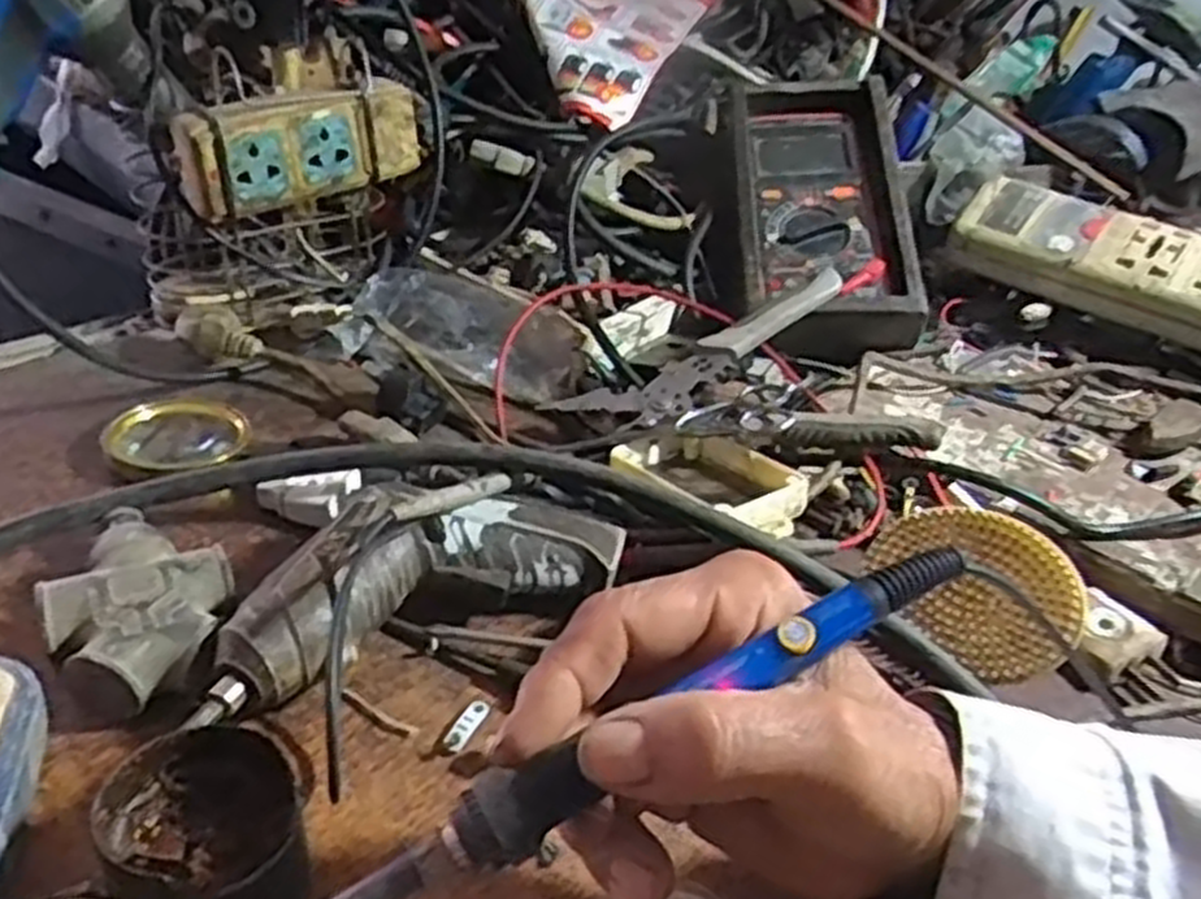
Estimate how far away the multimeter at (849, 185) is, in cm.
65.2
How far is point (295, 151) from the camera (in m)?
0.545
